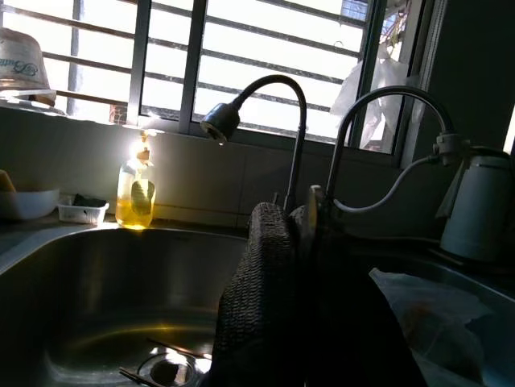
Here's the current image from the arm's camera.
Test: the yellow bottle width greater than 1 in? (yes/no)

Yes

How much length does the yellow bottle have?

Estimated 8 in.

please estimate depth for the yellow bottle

Depth: 25 in.

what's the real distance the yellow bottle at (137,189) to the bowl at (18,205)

Close to 8 in.

